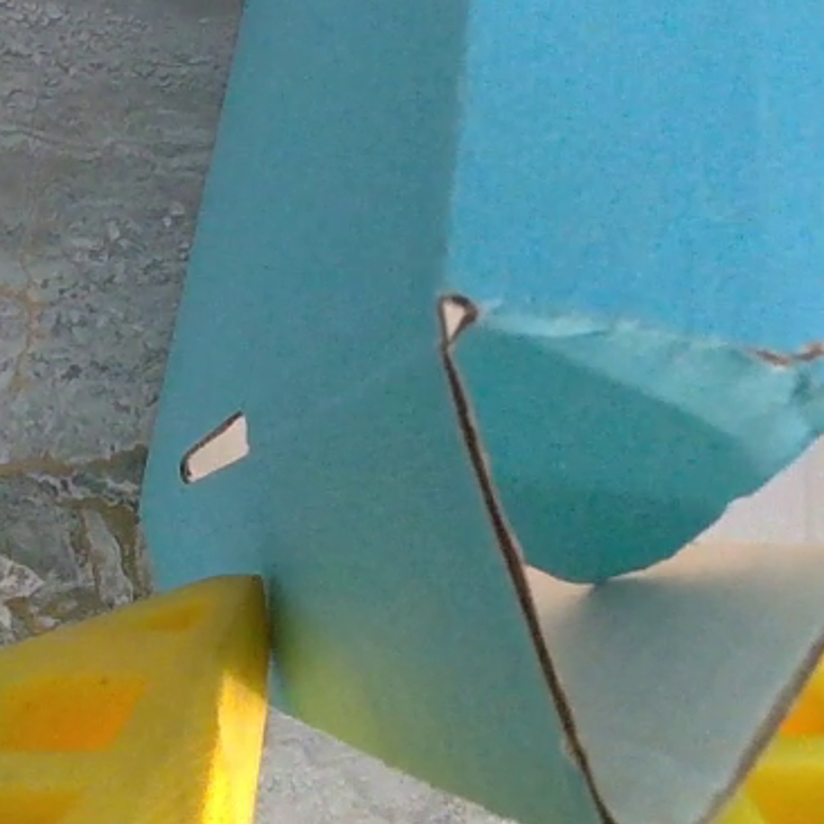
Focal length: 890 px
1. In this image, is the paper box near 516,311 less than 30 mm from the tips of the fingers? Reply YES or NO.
NO.
